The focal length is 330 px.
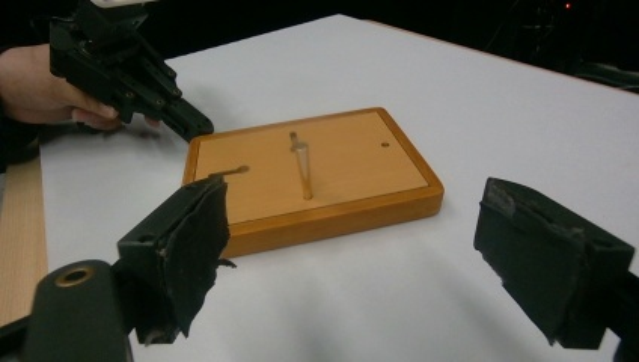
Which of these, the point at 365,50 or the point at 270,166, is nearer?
the point at 270,166

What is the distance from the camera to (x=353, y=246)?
206 mm

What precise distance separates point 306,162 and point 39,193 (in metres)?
0.233

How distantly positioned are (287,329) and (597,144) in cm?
28.6

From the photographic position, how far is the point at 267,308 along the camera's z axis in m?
0.178

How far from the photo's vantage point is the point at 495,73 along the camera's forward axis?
1.253ft

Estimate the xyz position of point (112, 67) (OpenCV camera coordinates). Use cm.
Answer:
(-16.5, -9.1, 26.0)

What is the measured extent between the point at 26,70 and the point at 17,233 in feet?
0.437

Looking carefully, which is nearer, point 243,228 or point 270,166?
point 243,228

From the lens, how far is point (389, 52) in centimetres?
45.7

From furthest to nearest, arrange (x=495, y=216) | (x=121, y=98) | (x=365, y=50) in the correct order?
1. (x=365, y=50)
2. (x=121, y=98)
3. (x=495, y=216)

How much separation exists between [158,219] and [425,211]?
0.178m

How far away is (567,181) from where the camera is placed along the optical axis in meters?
0.236

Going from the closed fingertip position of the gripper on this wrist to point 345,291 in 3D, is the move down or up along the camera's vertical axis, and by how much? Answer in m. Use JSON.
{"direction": "down", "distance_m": 0.055}

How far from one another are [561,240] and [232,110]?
334mm

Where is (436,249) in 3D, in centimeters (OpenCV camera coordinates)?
(7.2, 4.2, 20.0)

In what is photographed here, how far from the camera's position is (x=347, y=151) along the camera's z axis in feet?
0.813

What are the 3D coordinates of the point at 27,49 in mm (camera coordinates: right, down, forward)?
(-233, -105, 261)

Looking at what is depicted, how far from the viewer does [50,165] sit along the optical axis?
300mm

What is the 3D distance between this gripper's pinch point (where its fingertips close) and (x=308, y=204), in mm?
97

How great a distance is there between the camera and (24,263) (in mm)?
214

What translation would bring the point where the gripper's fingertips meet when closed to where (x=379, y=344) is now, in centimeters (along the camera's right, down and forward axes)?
(2.1, 7.4, 4.7)

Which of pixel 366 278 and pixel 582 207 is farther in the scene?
pixel 582 207

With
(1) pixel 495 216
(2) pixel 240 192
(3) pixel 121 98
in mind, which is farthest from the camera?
(3) pixel 121 98

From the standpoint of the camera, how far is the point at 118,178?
27.7cm

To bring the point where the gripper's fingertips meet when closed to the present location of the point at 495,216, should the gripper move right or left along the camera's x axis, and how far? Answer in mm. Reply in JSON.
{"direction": "right", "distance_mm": 38}

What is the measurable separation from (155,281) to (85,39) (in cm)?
27.0
